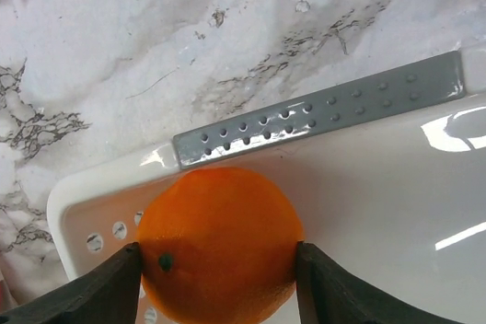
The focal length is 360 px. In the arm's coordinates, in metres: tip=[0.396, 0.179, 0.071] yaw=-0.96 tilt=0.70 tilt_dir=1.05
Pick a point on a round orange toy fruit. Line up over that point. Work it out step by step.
Round orange toy fruit: at (219, 237)
Where the gripper would land: (225, 252)
Gap right in the picture ≈ 0.003 m
Gap up in the picture ≈ 0.011 m
Picture right, in the arm's axes = (cos(yaw), sin(yaw)) = (cos(-0.96), sin(-0.96)) = (0.574, -0.819)
Picture up, in the arm's axes = (-sin(yaw), cos(yaw)) = (0.819, 0.574)
Move = gap right × picture right + gap up × picture up = 0.003 × (0.574, -0.819) + 0.011 × (0.819, 0.574) = (0.011, 0.004) m
Goal = tip + move = (0.396, 0.179) + (0.011, 0.004) = (0.407, 0.183) m
Distance to move = √(0.011² + 0.004²) = 0.012 m
Lined up before the move (within 0.02 m)? 0.012 < 0.02, so yes
